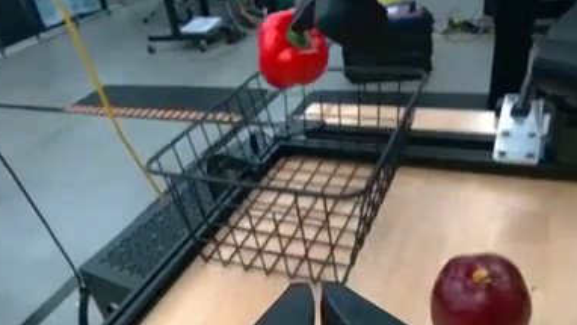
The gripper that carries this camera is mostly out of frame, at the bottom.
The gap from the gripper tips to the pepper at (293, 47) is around 42.8 cm.
